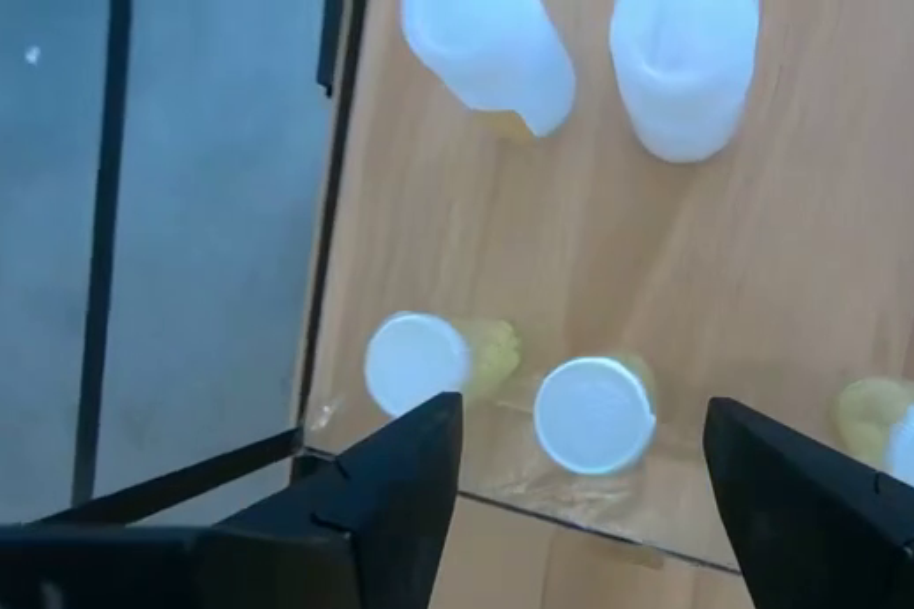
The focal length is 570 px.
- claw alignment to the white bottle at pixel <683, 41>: Right: 2.2 cm; up: 7.0 cm
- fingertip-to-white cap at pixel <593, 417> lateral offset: Right: 0.3 cm
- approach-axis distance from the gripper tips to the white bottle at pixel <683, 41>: 3.8 cm
